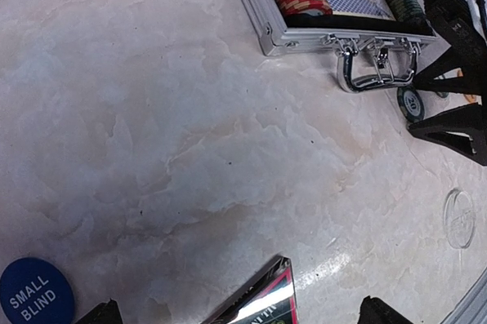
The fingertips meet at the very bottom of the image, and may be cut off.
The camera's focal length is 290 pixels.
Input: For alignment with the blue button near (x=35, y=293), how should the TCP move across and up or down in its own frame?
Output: Go 11.2 cm left and 2.6 cm down.
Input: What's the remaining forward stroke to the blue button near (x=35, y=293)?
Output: I'd say 2.2 cm.
